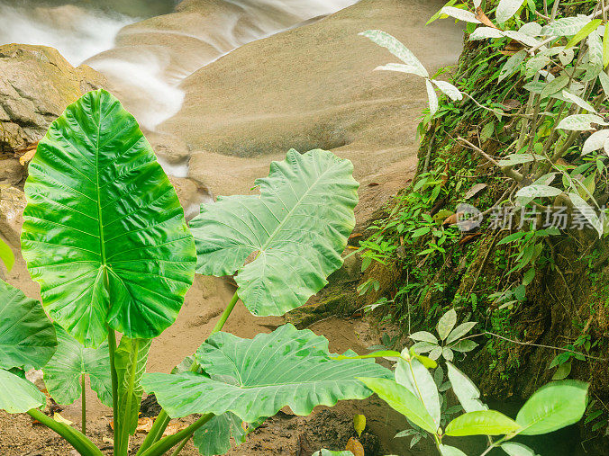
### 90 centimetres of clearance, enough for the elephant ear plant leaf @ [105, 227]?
Yes

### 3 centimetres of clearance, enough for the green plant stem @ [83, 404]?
Yes

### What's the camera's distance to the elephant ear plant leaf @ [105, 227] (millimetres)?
1665

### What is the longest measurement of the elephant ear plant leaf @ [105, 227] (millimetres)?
596

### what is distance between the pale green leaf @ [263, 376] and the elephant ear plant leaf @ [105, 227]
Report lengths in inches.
21.2

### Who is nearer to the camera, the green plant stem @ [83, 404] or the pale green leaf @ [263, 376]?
pale green leaf

